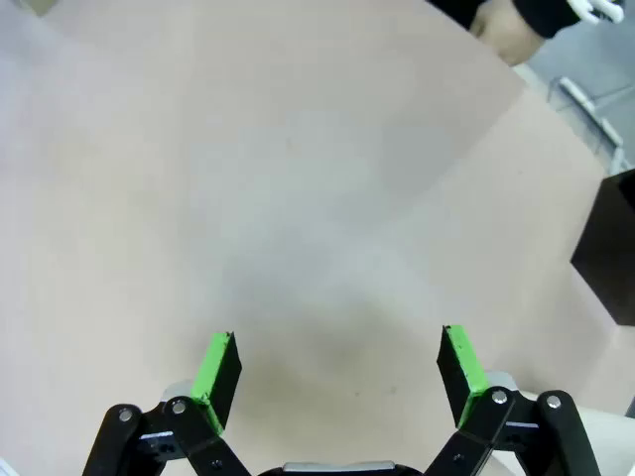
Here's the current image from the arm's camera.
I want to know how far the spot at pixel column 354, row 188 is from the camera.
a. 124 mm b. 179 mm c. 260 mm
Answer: c.
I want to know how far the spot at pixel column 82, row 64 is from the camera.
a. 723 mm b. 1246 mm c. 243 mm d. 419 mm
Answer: c.
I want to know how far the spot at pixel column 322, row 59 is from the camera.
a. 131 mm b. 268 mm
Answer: b.
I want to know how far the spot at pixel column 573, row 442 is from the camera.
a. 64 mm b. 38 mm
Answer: a.
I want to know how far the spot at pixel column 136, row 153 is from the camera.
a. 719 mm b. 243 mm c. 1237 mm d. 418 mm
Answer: b.
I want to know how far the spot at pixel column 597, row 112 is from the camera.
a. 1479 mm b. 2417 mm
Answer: a.
